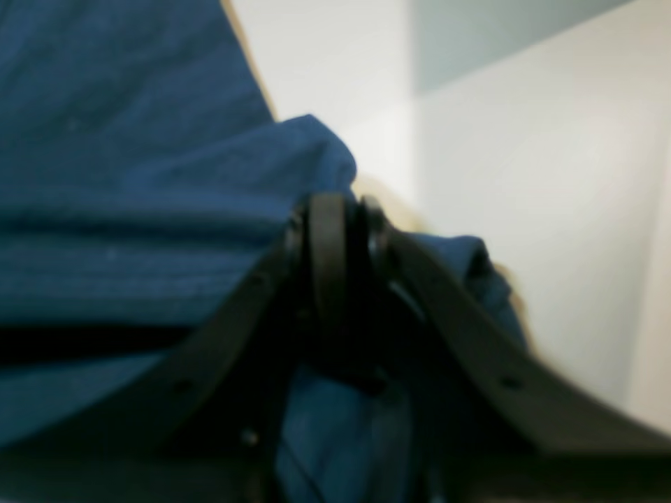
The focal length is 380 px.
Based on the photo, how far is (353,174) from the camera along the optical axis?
0.138 meters

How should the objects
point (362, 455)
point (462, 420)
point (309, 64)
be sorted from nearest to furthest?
point (462, 420)
point (362, 455)
point (309, 64)

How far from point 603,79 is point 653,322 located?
109 millimetres

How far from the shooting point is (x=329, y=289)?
0.313 ft

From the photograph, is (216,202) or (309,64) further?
(309,64)

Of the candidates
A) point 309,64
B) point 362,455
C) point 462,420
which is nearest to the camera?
point 462,420

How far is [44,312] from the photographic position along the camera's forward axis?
0.117m

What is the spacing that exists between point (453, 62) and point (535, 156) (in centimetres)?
5.4

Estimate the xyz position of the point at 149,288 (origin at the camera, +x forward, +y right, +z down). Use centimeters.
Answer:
(12.2, -5.8, 1.2)

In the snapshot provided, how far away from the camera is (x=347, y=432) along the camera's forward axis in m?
0.117

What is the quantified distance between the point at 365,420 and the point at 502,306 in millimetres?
63

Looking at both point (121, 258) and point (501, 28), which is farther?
point (501, 28)

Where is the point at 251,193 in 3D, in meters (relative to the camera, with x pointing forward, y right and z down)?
(0.133, -0.029, -0.020)

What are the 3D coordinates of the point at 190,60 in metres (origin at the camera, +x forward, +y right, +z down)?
(0.150, -0.056, -0.074)

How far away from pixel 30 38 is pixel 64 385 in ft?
0.406

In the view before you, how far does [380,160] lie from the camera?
15.0cm

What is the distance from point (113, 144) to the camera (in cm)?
13.6

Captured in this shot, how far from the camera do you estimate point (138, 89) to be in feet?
0.461

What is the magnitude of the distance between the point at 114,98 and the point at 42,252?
0.059 meters

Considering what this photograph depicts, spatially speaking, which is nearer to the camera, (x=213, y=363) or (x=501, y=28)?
(x=213, y=363)

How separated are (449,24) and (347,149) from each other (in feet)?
0.270

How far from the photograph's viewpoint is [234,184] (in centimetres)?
13.3

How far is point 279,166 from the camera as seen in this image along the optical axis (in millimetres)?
135
